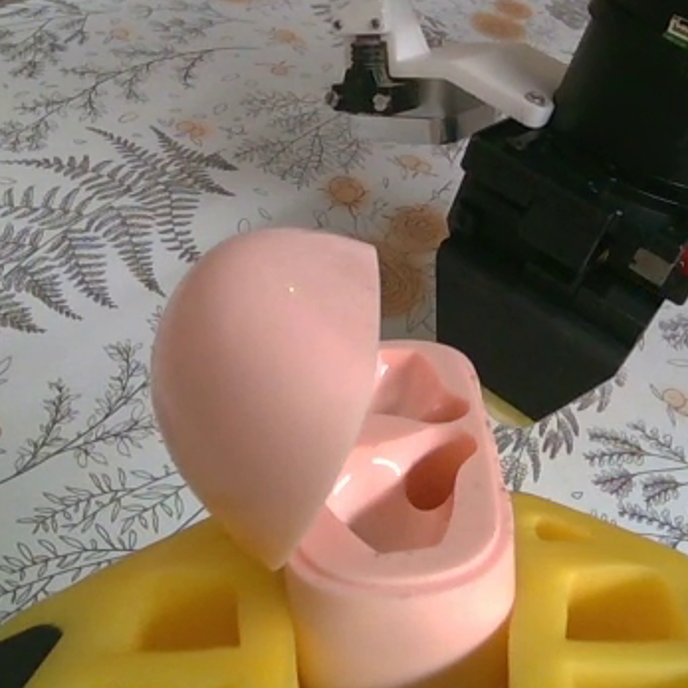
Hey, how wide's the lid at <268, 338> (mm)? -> 19 mm.
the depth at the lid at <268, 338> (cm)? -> 6.3 cm.
